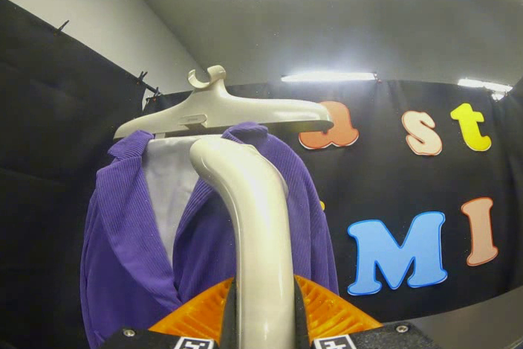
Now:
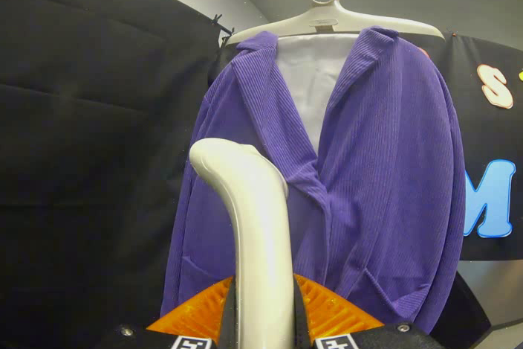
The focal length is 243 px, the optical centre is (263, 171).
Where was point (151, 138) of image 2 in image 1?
[71, 210]
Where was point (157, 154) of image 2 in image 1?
[78, 225]
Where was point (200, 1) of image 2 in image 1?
[127, 55]
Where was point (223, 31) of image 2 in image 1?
[148, 90]
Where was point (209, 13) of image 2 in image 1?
[134, 69]
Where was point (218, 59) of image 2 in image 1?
hidden
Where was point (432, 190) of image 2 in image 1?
hidden
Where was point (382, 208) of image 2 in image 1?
hidden
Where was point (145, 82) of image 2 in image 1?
[65, 151]
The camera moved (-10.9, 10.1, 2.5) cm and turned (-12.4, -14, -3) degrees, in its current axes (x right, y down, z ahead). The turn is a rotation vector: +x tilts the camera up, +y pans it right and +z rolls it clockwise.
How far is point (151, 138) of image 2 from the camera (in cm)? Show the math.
Same point in image 1: (71, 210)
Lens distortion: too large to triangulate
Depth by eye ~ 82.4 cm
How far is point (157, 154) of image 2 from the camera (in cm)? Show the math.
Same point in image 1: (78, 225)
Lens distortion: too large to triangulate
Depth by eye ~ 84.1 cm
